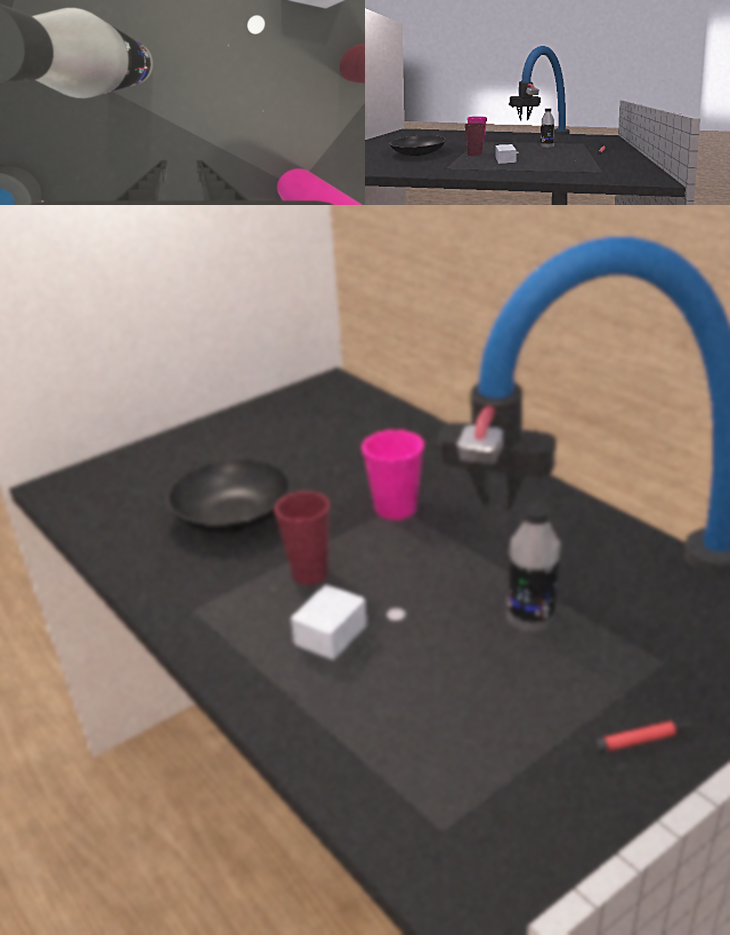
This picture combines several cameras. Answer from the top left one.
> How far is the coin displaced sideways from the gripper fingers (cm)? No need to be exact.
10 right
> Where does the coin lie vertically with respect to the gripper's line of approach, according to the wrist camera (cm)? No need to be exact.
15 up
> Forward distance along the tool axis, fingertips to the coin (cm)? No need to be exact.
8
